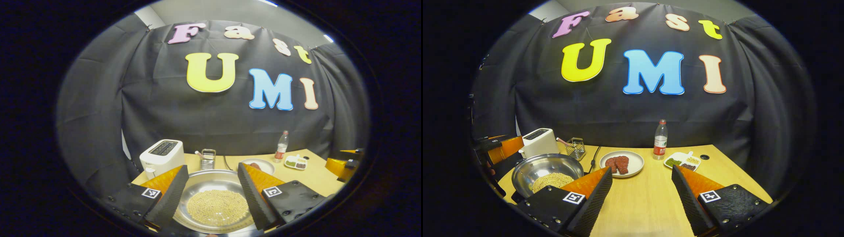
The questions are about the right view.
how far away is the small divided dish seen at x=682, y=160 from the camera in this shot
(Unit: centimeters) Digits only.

50.7

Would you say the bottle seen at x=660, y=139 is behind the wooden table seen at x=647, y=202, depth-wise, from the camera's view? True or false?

true

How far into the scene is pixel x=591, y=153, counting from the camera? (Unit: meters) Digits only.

0.604

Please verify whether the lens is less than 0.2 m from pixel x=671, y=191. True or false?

false

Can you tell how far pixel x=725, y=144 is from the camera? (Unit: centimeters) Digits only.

63.1

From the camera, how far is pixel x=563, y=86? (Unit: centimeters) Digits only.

63.1

